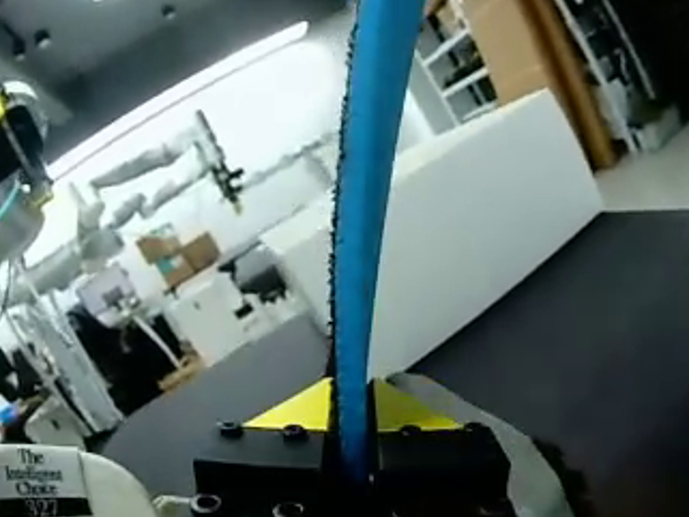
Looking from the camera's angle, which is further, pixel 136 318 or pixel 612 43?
pixel 136 318

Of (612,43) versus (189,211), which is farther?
(189,211)

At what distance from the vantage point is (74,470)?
12.5 centimetres

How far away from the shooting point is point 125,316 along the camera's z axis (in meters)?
4.184

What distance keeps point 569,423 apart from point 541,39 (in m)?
3.297

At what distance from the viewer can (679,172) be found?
6.835ft

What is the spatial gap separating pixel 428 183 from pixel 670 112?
10.923 feet

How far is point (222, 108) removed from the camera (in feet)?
14.719

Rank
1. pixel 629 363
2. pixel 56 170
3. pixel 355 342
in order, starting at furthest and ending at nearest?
pixel 56 170
pixel 629 363
pixel 355 342

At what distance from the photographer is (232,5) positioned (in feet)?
14.414

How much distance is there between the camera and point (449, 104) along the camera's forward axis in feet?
15.765

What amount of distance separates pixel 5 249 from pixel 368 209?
2.288 ft

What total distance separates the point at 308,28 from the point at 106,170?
12.961 feet

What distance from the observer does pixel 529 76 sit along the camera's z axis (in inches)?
117.64

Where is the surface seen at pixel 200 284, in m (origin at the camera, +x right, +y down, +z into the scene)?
(-1.317, 0.248, 4.035)

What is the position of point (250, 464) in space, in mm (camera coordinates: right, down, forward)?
(-17, 38, 77)

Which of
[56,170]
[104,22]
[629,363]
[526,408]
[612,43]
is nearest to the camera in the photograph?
[629,363]

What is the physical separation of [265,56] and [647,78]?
3766mm

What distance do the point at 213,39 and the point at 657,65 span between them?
433.2 cm

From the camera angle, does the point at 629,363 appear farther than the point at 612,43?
No

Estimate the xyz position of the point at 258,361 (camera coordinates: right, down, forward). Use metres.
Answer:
(-0.121, 0.147, 0.627)

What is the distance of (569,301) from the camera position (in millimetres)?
325

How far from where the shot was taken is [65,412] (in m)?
2.156
